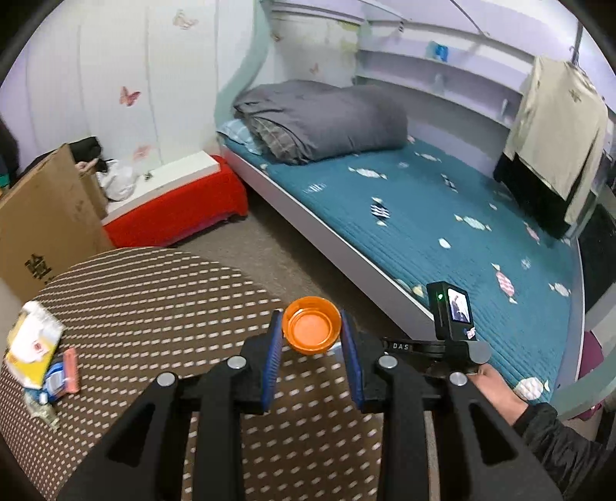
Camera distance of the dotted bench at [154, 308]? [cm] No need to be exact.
19
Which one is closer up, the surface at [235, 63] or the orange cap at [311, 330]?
orange cap at [311, 330]
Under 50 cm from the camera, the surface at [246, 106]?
No
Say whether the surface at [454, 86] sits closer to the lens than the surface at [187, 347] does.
No
